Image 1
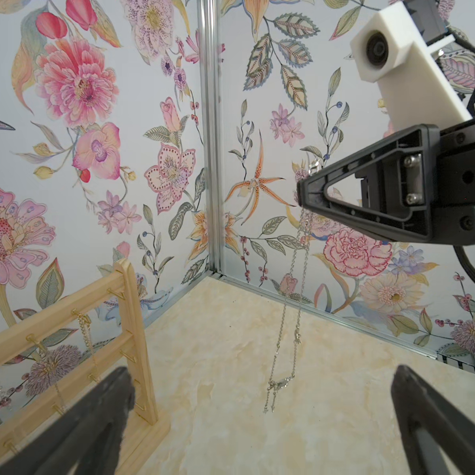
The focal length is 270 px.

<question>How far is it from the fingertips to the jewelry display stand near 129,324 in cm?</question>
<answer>32.3</answer>
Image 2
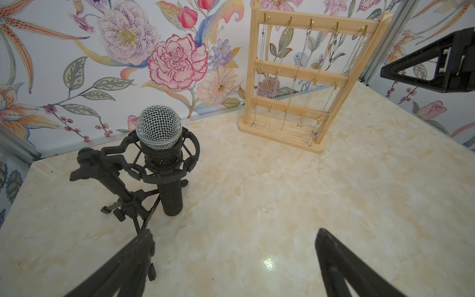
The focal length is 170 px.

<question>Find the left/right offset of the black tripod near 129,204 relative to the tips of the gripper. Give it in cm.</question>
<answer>16.8 to the left</answer>
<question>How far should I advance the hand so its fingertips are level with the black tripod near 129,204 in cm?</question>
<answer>13.4</answer>
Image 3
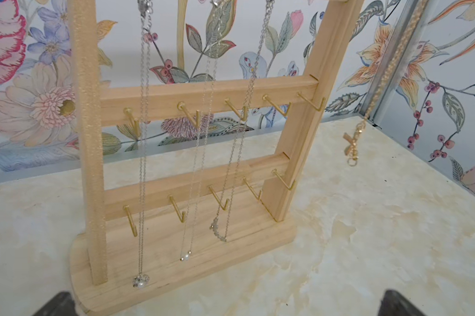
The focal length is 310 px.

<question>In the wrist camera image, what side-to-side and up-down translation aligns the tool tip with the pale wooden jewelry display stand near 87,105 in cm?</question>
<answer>8.8 to the left, 1.6 up</answer>
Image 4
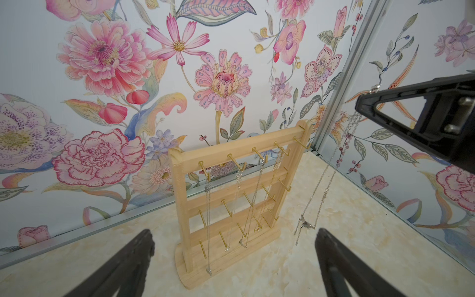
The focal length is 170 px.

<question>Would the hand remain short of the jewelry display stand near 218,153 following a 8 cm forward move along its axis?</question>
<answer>Yes</answer>
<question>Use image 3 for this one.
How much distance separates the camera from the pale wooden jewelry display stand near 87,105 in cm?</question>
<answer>19.2</answer>
